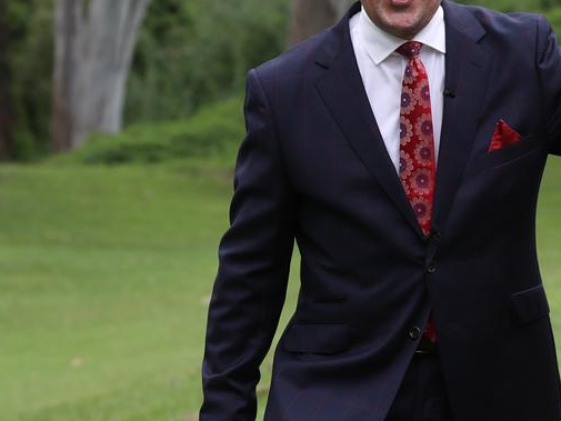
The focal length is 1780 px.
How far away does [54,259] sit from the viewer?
1820 cm

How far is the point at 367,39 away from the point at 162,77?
39.1m

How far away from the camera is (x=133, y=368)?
12301mm

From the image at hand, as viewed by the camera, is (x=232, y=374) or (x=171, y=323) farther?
(x=171, y=323)

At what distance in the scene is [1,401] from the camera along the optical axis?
1165cm

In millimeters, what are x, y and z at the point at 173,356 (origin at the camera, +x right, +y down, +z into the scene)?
(-756, 1032, 12620)

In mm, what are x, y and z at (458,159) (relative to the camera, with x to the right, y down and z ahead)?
(353, -102, 3565)

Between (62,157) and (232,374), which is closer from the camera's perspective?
(232,374)

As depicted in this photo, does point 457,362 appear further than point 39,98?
No

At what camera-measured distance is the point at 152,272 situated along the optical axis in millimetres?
17542

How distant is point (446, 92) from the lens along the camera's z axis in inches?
141

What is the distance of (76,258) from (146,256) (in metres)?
0.78

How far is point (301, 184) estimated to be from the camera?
3605 mm

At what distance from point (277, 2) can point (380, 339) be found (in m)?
35.8

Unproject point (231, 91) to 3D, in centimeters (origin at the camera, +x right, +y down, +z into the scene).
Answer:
(-107, -260, 3898)

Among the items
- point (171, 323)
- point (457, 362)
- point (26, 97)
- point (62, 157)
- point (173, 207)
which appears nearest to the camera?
point (457, 362)

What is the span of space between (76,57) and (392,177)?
94.6ft

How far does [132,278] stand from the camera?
17235 mm

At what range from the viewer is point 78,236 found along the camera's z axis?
19769mm

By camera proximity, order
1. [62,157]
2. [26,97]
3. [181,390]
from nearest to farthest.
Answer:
[181,390]
[62,157]
[26,97]

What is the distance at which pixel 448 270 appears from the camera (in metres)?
3.53

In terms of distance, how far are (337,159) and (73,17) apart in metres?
28.7

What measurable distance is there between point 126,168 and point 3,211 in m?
5.21
